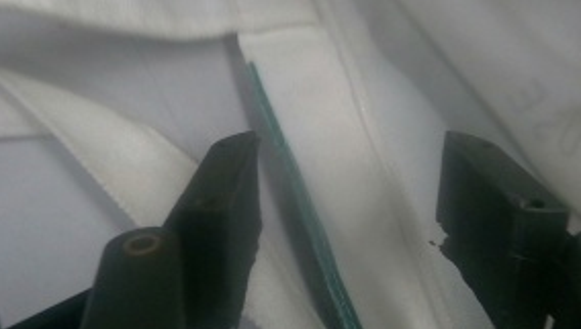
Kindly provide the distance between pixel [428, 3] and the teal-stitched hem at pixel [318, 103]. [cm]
5.1 centimeters.
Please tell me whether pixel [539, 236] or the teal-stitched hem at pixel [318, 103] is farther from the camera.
The teal-stitched hem at pixel [318, 103].
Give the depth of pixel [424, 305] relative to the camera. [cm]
10.9 centimeters.
